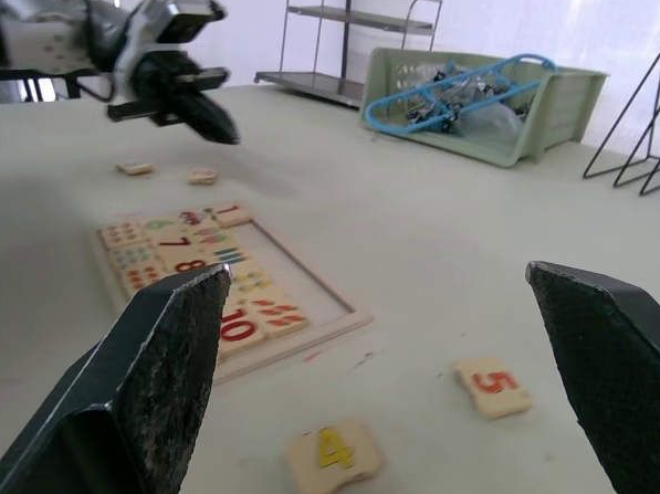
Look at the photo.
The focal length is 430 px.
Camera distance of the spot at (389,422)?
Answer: Its depth is about 20.0 cm.
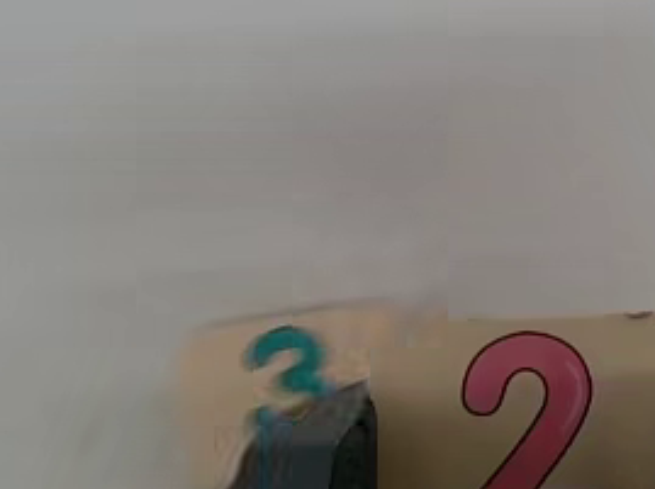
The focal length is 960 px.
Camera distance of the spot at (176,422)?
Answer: Its depth is about 15.7 cm.
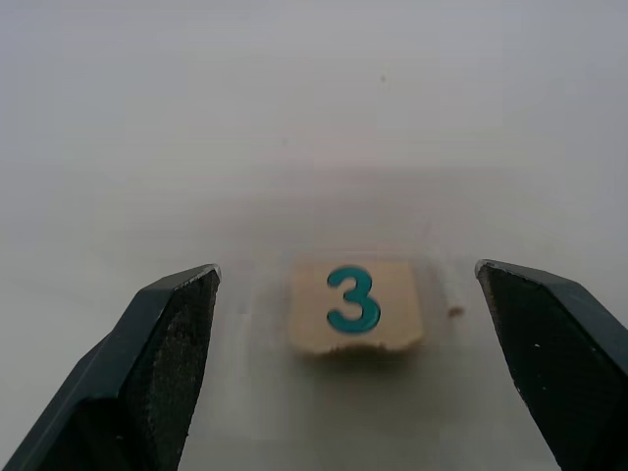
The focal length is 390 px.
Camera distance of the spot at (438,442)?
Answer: Its depth is about 8.4 cm.
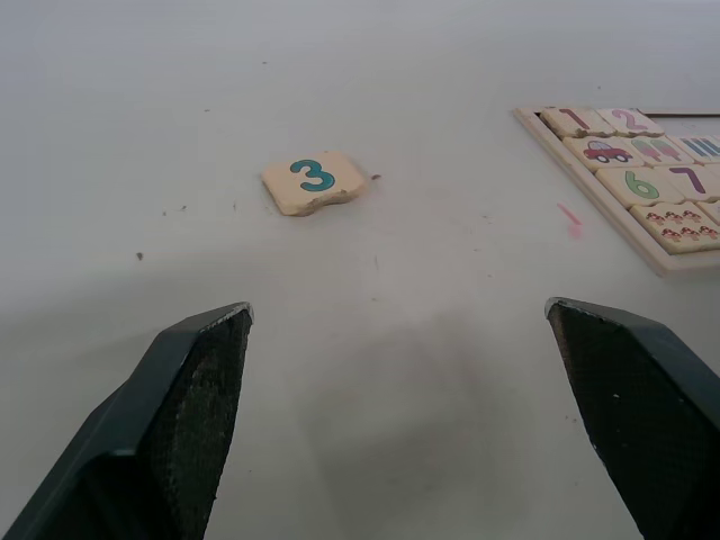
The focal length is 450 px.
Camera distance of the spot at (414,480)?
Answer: Its depth is about 10.9 cm.
